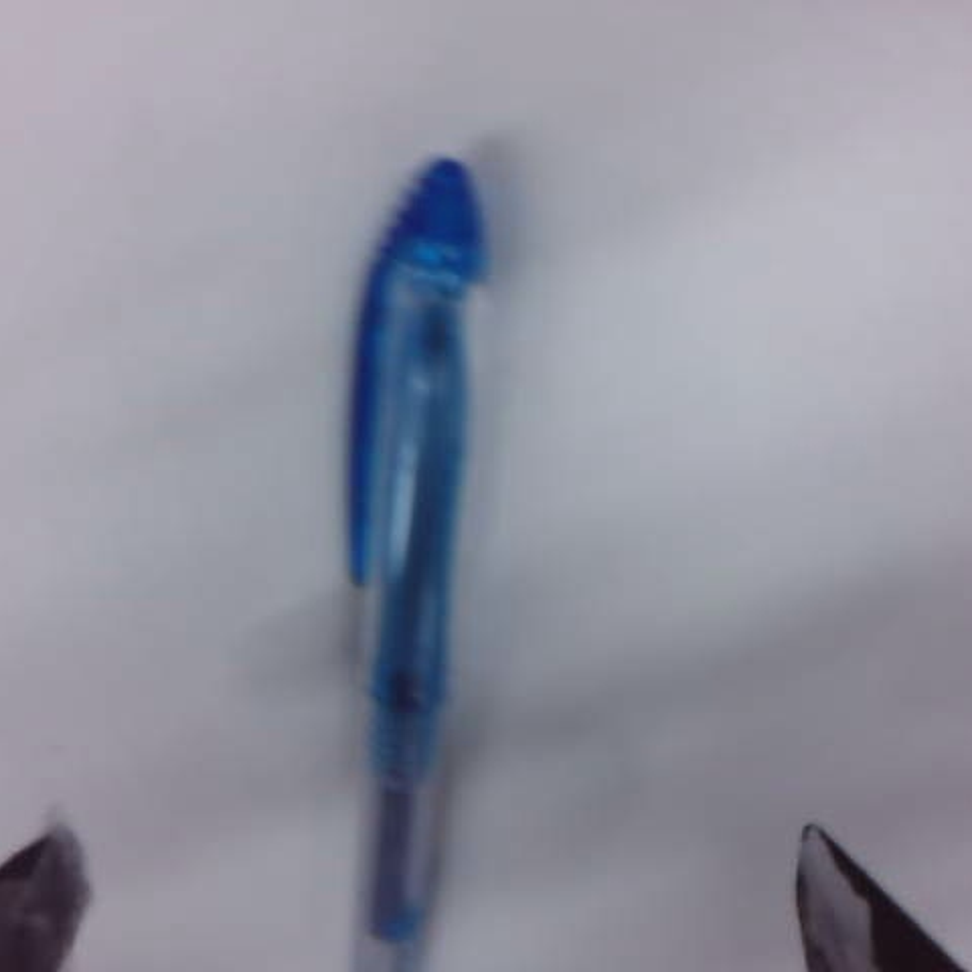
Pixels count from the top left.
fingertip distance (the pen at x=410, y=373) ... 2 in
